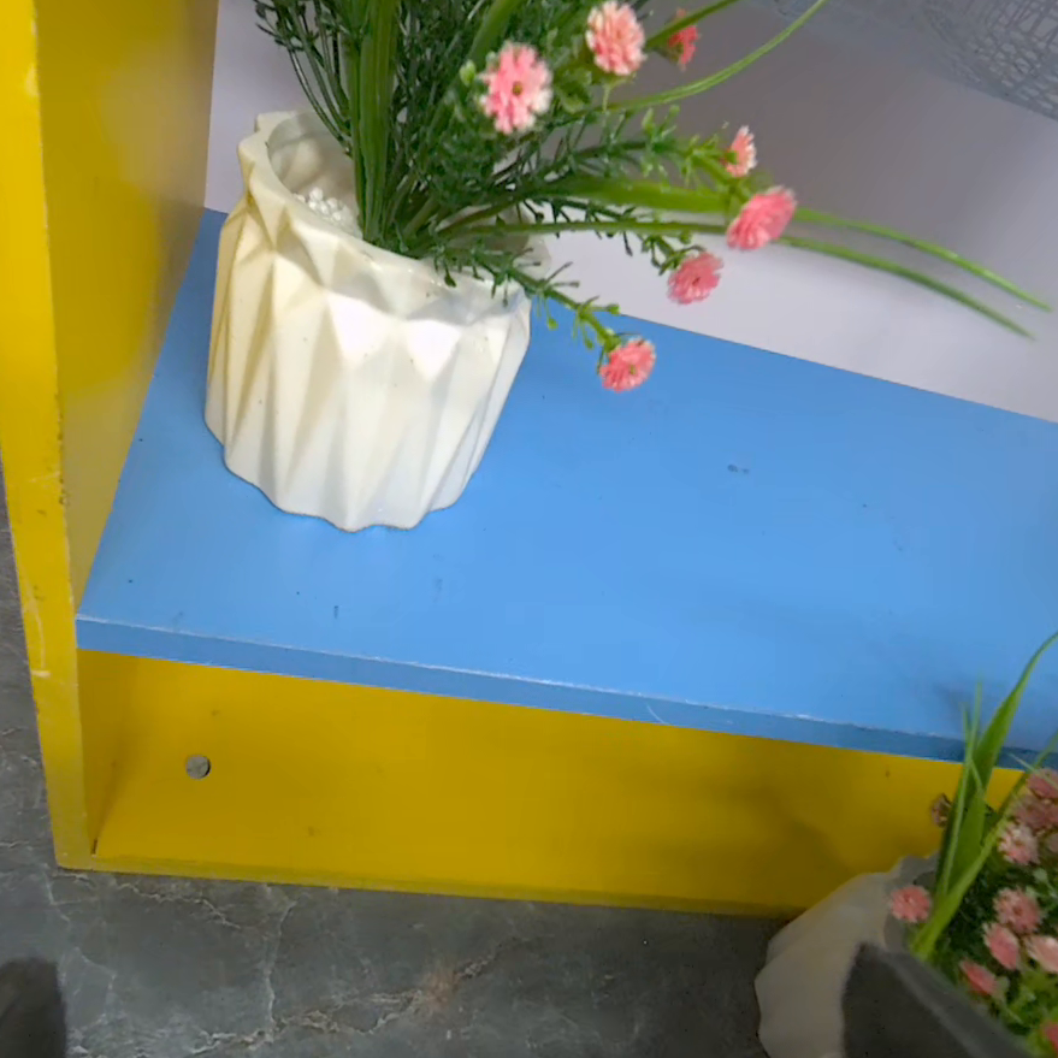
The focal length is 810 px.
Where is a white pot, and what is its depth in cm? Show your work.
Location: (368, 359)
Edges: (220, 250), (477, 466)
Apparent size = sqrt((477 - 220)^2 + (466 - 250)^2) = 336 px
Real size ≈ 9.0 cm
Depth = focal length * real size / apparent size = 810 * 9.0 / 336 = 21.7 cm
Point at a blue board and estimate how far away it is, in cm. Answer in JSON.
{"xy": [778, 544], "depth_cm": 29.6}
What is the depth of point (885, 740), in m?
0.256
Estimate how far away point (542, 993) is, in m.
0.316
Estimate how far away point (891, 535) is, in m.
0.321
